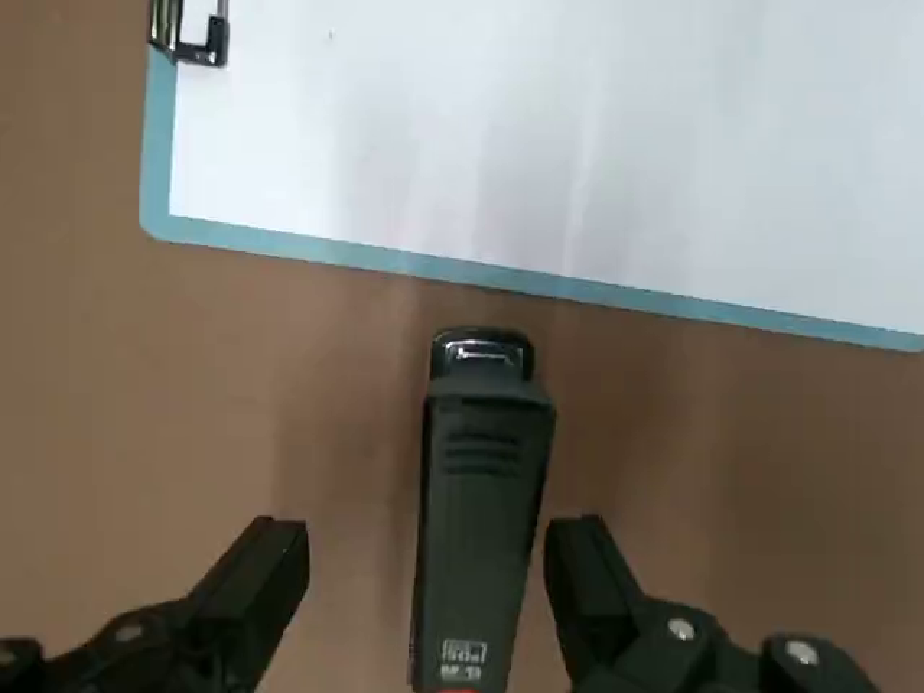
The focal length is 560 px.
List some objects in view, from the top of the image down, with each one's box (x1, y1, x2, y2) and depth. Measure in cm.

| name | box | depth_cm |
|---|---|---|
| black metal clip | [147, 0, 230, 68] | 19.5 |
| blue whiteboard | [140, 49, 924, 352] | 21.0 |

